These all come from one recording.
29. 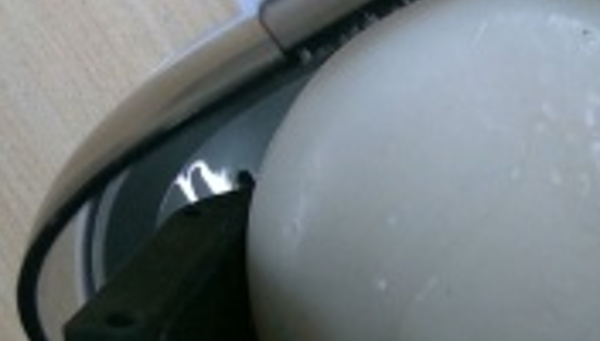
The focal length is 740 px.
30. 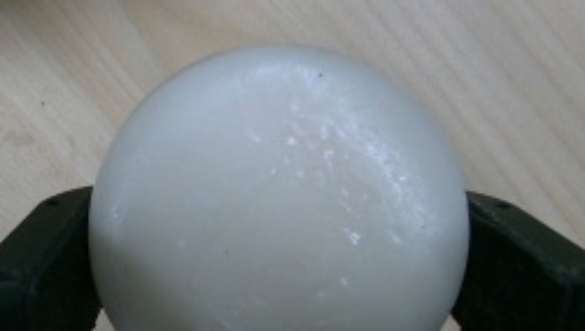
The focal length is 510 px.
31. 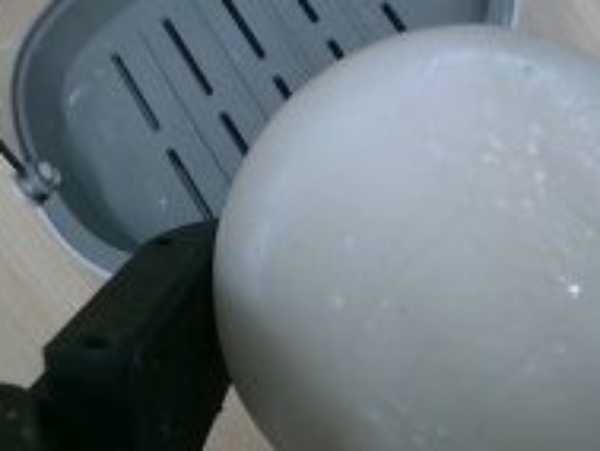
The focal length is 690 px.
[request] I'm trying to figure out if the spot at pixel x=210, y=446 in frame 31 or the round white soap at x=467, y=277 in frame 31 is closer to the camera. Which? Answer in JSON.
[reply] {"estimate": "round white soap at x=467, y=277 in frame 31"}
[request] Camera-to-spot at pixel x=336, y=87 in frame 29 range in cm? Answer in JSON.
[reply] {"estimate_cm": 7.6}
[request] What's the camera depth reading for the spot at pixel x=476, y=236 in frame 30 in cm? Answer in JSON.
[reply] {"estimate_cm": 8.8}
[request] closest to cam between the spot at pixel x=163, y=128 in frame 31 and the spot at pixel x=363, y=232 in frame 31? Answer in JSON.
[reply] {"estimate": "spot at pixel x=363, y=232 in frame 31"}
